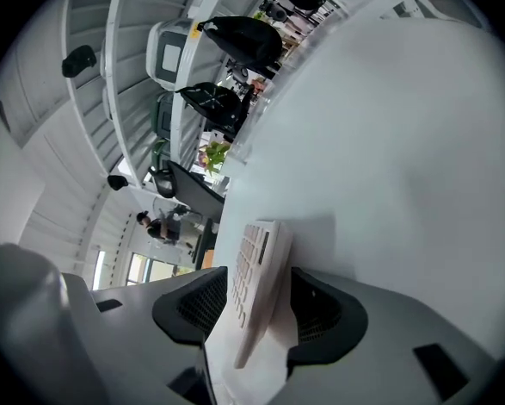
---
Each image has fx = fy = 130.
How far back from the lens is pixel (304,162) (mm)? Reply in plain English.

The depth of pixel (304,162) is 145 mm.

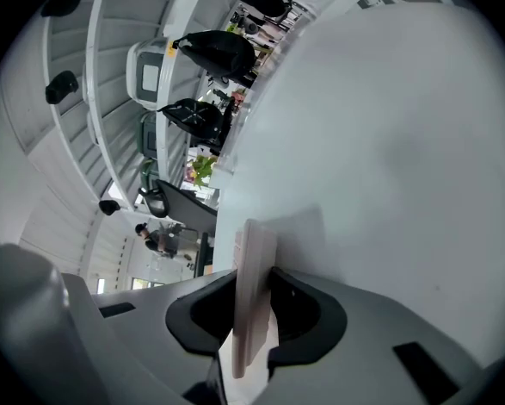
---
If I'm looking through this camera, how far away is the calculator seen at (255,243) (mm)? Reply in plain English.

In this image, the depth of the calculator seen at (255,243) is roughly 98 mm.

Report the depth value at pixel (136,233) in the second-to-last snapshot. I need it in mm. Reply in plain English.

Pixel (136,233) in the second-to-last snapshot appears at a camera distance of 3293 mm.

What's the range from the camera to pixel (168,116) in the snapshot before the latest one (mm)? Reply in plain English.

The camera is separated from pixel (168,116) in the snapshot before the latest one by 625 mm.

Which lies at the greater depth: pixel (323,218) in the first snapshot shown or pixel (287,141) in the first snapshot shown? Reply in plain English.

Between pixel (287,141) in the first snapshot shown and pixel (323,218) in the first snapshot shown, the one that lies farther from the camera is pixel (287,141) in the first snapshot shown.

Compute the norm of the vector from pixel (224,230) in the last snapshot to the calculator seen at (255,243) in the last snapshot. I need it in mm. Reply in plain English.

A straight line from pixel (224,230) in the last snapshot to the calculator seen at (255,243) in the last snapshot would be 280 mm long.

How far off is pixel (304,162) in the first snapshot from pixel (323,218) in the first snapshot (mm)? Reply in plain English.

A string stretched from pixel (323,218) in the first snapshot to pixel (304,162) in the first snapshot would measure 77 mm.

